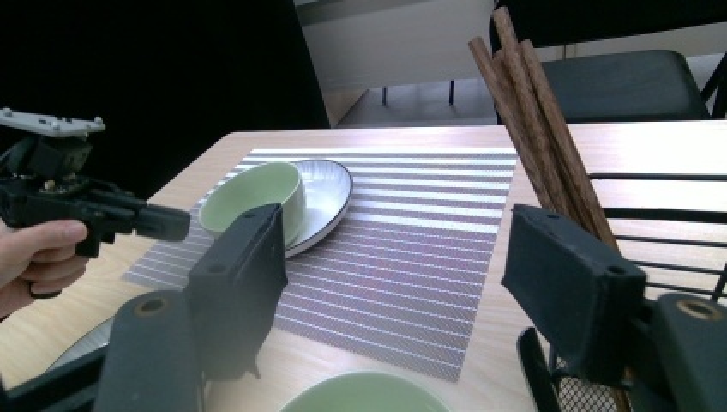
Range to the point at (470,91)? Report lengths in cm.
About 202.3 cm from the camera.
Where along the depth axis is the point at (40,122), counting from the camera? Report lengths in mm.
About 295 mm from the camera.
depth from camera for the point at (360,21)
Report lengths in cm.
Maybe 164.2 cm.
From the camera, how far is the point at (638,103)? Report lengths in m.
Its depth is about 0.817 m.
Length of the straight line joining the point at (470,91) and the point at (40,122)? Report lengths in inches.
Looks like 78.7 in.
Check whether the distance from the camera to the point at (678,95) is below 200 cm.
yes
